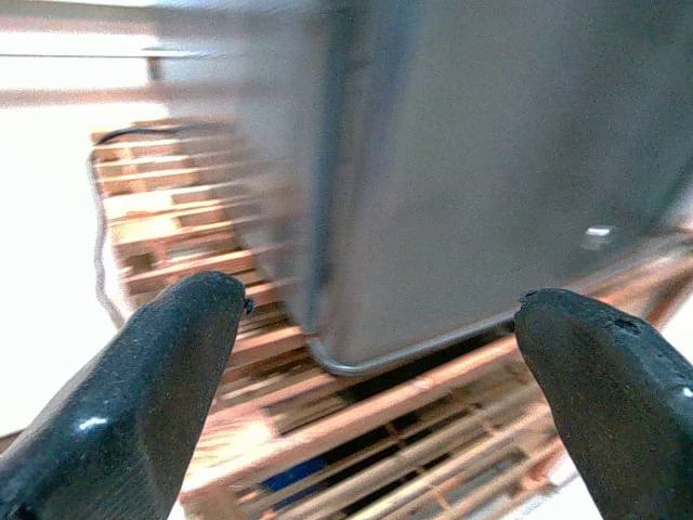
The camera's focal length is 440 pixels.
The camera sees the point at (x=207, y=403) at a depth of 88 millimeters.
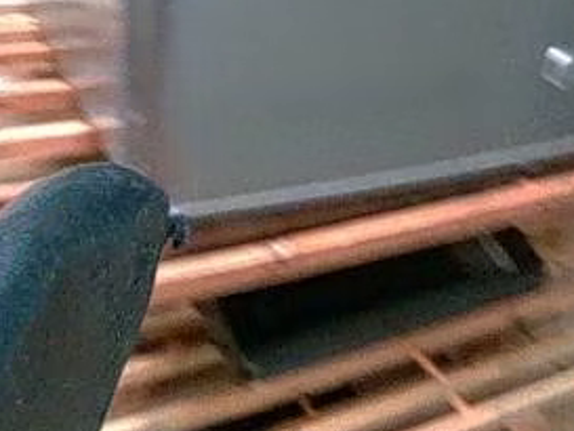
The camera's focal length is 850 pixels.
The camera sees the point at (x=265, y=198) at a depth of 366 millimeters.
